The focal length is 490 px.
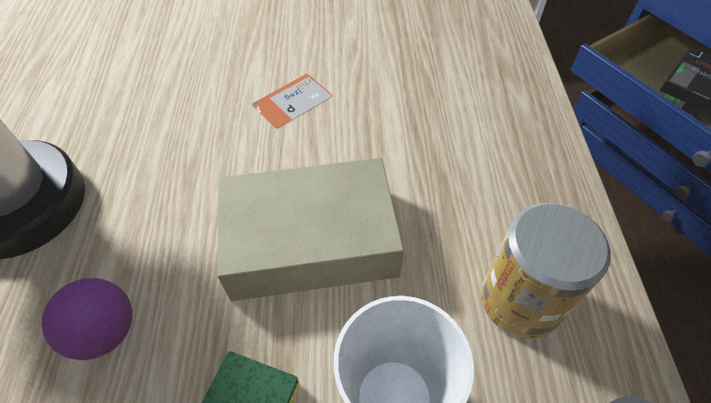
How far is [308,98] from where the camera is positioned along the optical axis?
0.604m

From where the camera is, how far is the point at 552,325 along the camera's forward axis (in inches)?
15.93

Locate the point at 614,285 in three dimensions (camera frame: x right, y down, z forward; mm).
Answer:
(244, 78, 460)

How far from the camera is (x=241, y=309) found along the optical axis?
449mm

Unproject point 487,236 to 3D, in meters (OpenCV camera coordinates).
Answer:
(0.132, 0.035, 0.491)

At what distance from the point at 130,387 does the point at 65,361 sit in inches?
2.57

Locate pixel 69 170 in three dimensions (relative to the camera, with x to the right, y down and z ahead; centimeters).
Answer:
(-29.2, -3.1, 50.0)

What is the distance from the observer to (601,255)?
1.162 ft

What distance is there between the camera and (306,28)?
684 mm

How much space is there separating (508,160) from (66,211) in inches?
18.35

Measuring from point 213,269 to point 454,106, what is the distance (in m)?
0.339

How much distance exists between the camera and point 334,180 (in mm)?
467

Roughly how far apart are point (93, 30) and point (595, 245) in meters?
0.688

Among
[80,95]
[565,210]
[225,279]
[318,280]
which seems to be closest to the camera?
[565,210]

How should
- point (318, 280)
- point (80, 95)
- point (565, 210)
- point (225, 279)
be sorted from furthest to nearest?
point (80, 95)
point (318, 280)
point (225, 279)
point (565, 210)

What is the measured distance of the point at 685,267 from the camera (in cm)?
114.0

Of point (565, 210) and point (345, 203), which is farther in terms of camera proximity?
point (345, 203)

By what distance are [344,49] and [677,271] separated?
96.8 centimetres

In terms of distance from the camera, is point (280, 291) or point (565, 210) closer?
point (565, 210)

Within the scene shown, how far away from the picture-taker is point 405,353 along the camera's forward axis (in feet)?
1.317

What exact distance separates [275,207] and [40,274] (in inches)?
9.40

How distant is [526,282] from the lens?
360 millimetres
